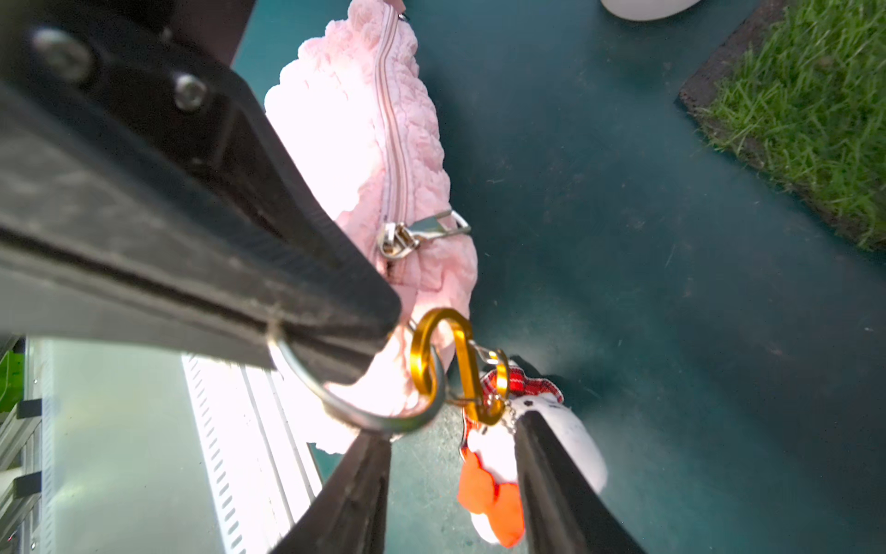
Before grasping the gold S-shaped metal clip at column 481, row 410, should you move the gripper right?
yes
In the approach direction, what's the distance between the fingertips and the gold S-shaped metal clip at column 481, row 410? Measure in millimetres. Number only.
13
